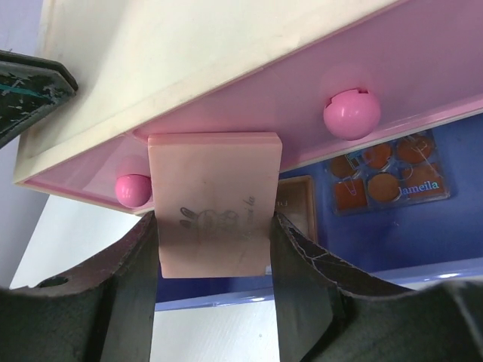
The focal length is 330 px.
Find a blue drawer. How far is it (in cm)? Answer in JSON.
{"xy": [464, 235], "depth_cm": 18.9}
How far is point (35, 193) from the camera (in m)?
0.616
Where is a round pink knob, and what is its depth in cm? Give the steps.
Position in the image: (353, 109)
Edges: (323, 115), (379, 115)
Apparent size = 379 - 323 = 56 px
Actual size ≈ 2.0 cm
Depth = focal length × actual size / apparent size = 330 × 2.0 / 56 = 11.8 cm
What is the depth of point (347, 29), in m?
0.089
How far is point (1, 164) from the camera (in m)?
0.558
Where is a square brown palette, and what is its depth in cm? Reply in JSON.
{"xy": [386, 176], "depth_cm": 21.3}
